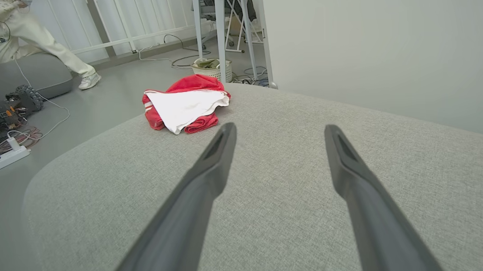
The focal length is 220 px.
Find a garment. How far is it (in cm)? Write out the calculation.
Pixel: (193, 102)
Opposite edges: (147, 119), (226, 92)
Size in the image = √((226 − 147)² + (119 − 92)²) = 83 px
Physical size ≈ 16.5 cm
Depth = focal length × physical size / size in the image = 220 × 16.5 / 83 = 43.7 cm
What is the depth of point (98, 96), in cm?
197.5
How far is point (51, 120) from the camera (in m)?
1.71
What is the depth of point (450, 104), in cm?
50.8
